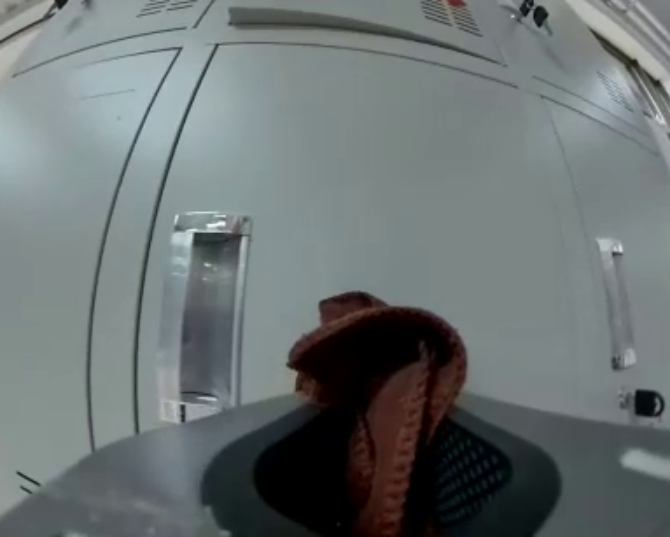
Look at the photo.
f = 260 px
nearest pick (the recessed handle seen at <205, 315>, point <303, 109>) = the recessed handle seen at <205, 315>
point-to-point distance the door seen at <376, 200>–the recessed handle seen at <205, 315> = 108mm
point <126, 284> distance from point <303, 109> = 144mm
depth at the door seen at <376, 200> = 142mm
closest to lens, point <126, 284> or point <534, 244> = point <126, 284>
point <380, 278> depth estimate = 134mm
